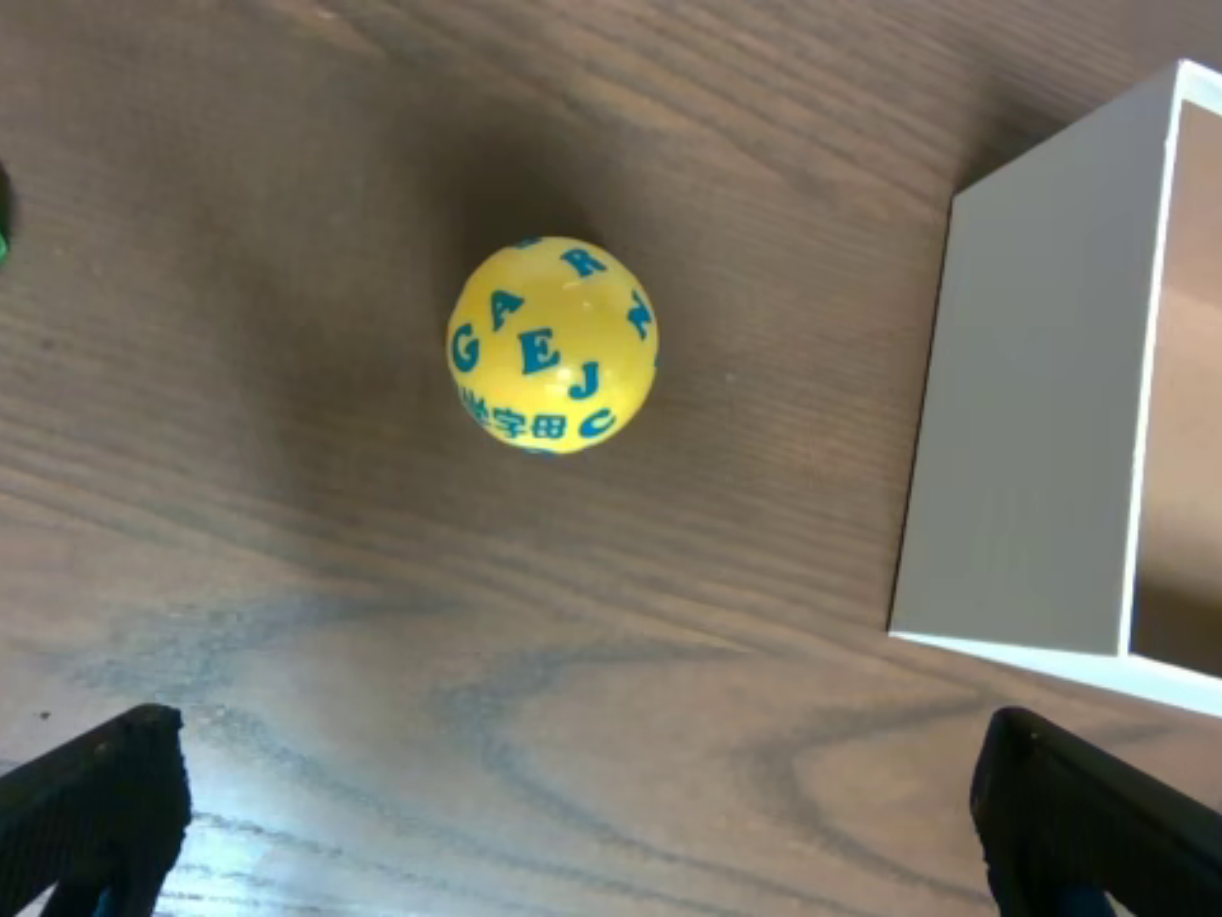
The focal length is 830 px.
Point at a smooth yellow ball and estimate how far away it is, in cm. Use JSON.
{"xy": [553, 329], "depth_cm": 22.9}
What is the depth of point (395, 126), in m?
0.291
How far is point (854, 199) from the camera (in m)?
0.337
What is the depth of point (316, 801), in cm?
25.8
